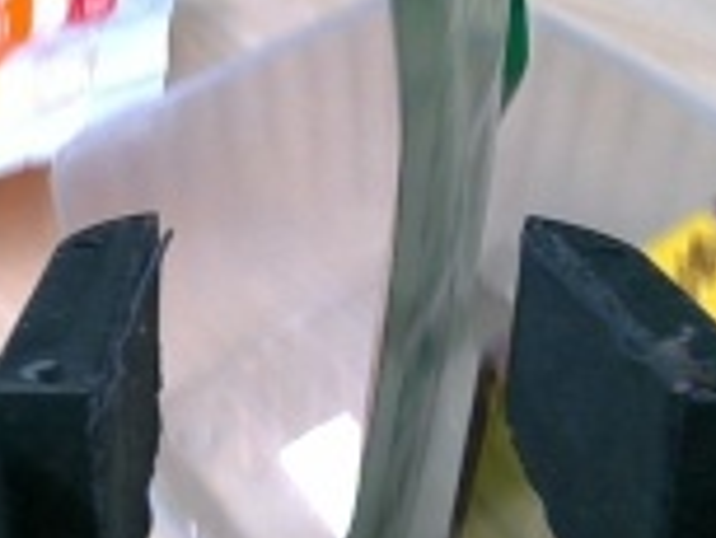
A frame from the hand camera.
What's the range from the camera to the spot at [39, 418] (centimeters)? Use a full sentence.
As far as I can tell, the spot at [39, 418] is 6.8 cm from the camera.
Please tell me whether the spot at [114, 91] or the spot at [217, 512] is farther from the camera. Use a full sentence.
Of the spot at [114, 91] and the spot at [217, 512], the one with the larger depth is the spot at [114, 91].
Depth to the spot at [95, 456], please. Answer in centimeters. Use a full sentence.
The distance between the camera and the spot at [95, 456] comes out to 7.0 cm.
Is the gap between the camera and the spot at [559, 297] smaller than 5.9 cm? (yes/no)
no
